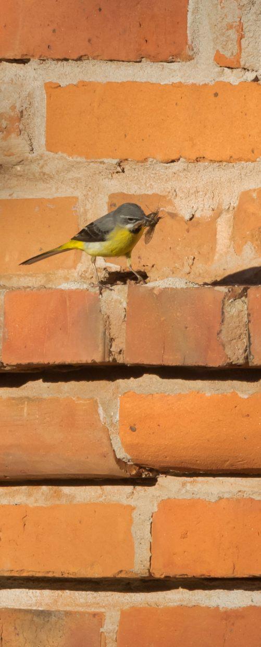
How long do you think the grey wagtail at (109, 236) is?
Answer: It's 0.18 m long.
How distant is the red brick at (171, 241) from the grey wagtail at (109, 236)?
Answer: They're about 0.08 m apart.
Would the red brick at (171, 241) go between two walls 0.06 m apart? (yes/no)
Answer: No
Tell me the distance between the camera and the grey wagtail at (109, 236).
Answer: Its depth is about 1.33 m.
